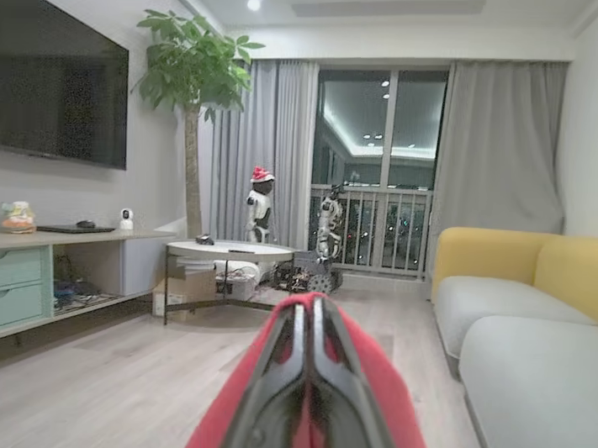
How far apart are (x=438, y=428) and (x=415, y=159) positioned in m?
3.05

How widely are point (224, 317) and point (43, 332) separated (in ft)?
3.25

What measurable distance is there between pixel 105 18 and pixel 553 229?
3.51 meters

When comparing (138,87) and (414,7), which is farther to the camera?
(414,7)

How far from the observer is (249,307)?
281.1 centimetres

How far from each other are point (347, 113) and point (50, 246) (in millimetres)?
3159

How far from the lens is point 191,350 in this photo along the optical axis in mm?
2020

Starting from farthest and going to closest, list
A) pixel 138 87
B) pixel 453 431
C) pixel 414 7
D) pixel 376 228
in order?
pixel 376 228, pixel 414 7, pixel 138 87, pixel 453 431

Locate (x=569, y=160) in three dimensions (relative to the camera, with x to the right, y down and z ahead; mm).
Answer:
(2112, -490, 3254)

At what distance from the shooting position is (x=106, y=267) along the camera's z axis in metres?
2.27

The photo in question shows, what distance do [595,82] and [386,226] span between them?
1.99 m

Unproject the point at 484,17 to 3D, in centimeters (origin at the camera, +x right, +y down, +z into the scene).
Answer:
(156.4, -174.5, 358.9)

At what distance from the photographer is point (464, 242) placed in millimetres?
2866

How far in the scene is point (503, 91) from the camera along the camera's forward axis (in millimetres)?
3599

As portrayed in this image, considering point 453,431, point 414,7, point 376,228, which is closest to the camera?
point 453,431

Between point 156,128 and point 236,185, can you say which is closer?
point 156,128

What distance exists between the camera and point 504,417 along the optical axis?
3.331 ft

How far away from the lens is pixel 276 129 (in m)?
4.10

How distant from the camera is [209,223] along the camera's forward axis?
390.1 cm

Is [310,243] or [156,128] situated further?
[310,243]

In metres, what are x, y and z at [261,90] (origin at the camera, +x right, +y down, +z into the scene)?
(-0.346, -1.263, 4.070)

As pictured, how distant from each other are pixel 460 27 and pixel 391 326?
2.69 meters

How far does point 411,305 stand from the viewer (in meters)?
3.40
